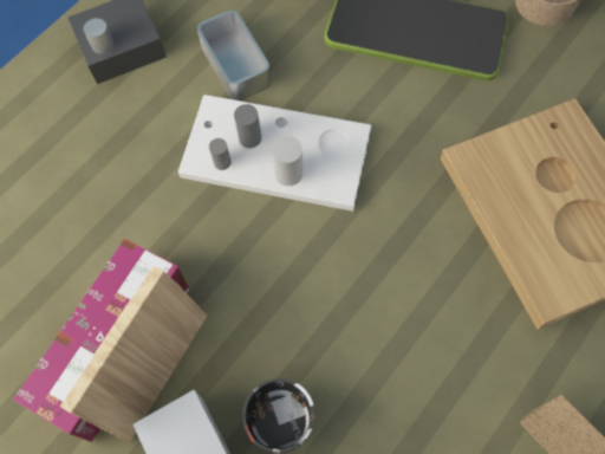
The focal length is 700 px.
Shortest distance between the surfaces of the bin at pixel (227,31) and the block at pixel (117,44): 3 cm
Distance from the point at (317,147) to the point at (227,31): 14 cm
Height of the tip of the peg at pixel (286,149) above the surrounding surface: 4 cm
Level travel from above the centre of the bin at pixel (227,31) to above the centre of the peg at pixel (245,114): 8 cm
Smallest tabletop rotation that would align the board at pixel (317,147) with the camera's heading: 74 deg
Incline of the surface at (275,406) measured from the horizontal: 0 deg
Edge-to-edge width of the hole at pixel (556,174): 3 cm
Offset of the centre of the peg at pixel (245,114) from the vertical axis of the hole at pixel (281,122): 3 cm
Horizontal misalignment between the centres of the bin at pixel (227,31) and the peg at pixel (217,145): 10 cm
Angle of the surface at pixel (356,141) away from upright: 90 deg
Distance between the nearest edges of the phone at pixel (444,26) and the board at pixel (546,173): 5 cm
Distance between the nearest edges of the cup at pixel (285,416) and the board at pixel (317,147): 15 cm
